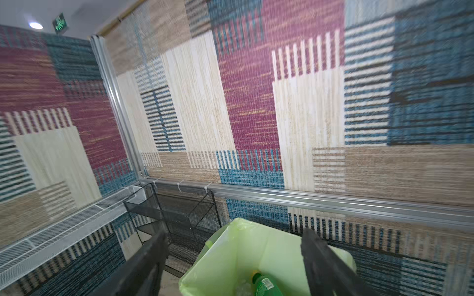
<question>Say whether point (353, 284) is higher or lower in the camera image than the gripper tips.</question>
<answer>Lower.</answer>
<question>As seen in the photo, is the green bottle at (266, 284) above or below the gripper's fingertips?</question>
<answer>Below.</answer>
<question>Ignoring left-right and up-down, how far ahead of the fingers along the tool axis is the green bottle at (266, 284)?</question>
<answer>16.8 cm.</answer>
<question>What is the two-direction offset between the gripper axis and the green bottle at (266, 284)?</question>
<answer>Right 8.1 cm and down 38.8 cm.</answer>
